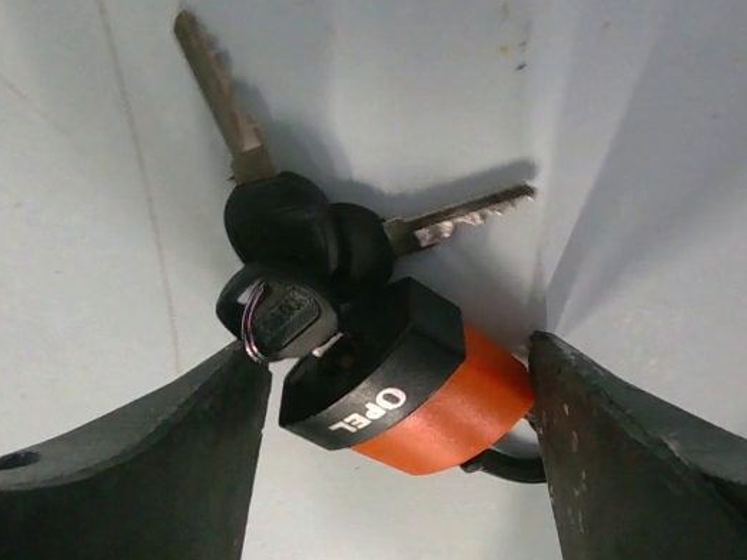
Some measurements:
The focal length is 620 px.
Is the black-headed key at column 279, row 312 small enough across to fit a 0.03 m opening? Answer yes or no. Yes.
What is the distance between the orange-and-black padlock at column 414, row 393 and the black-headed key at column 279, row 312, measured point to point? Answer in a sentence. It comes to 0.031 m.
Report the depth value at the small key at column 279, row 216. Tell me briefly. Somewhere near 0.113 m.
Report the depth value at the black-headed key at column 279, row 312. Answer in a sentence. The black-headed key at column 279, row 312 sits about 0.116 m away.
